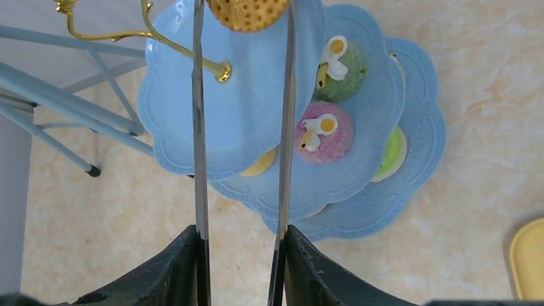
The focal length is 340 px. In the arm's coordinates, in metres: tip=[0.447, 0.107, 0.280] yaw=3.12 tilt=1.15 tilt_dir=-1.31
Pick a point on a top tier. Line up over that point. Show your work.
Top tier: at (243, 104)
Going straight down, the gripper lands at: (372, 245)
Offset right in the image ≈ -0.028 m
Offset up in the image ≈ 0.084 m
Image right, in the arm's axes = (cos(yaw), sin(yaw)) = (cos(3.12), sin(3.12)) = (-1.000, 0.022)
Image up, in the arm's axes = (-sin(yaw), cos(yaw)) = (-0.022, -1.000)
Move = offset right × image right + offset up × image up = -0.028 × (-1.000, 0.022) + 0.084 × (-0.022, -1.000) = (0.026, -0.085) m
Goal = tip + move = (0.447, 0.107) + (0.026, -0.085) = (0.473, 0.022) m
Distance to move = √(0.026² + (-0.085)²) = 0.089 m
Lined up before the move (within 0.02 m)? 0.089 ≥ 0.02, so no
